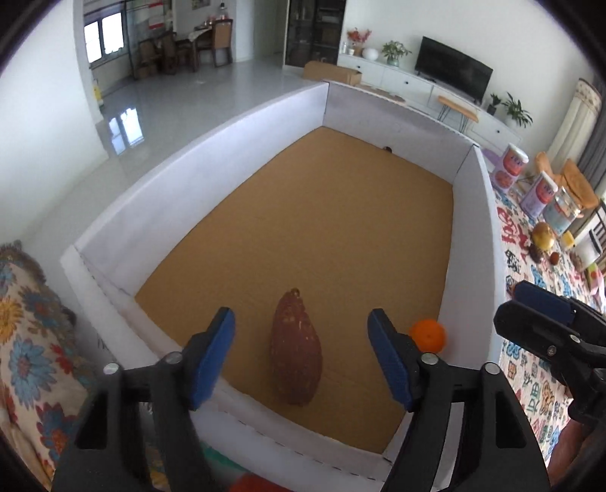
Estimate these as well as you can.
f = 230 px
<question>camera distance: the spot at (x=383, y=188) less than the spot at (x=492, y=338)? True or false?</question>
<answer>false</answer>
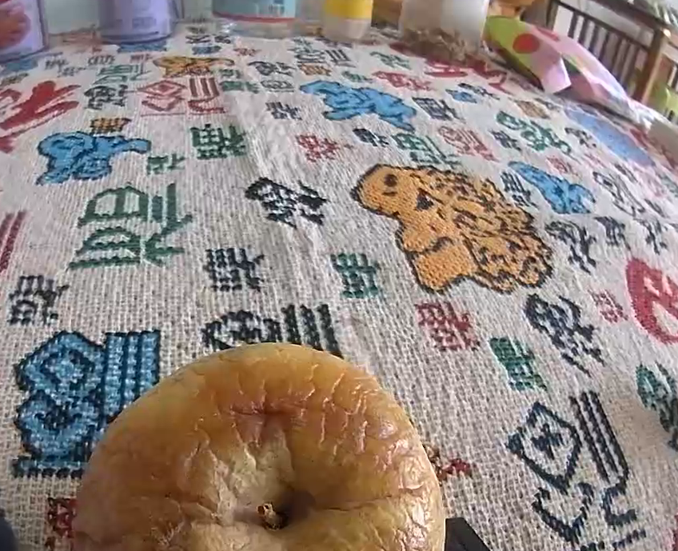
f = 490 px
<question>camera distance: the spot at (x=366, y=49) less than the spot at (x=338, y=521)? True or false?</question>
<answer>false</answer>
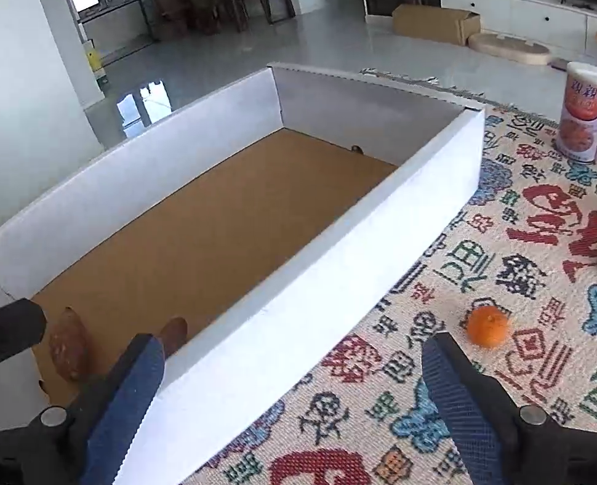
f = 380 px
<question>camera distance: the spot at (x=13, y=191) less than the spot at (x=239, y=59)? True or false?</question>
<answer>true</answer>
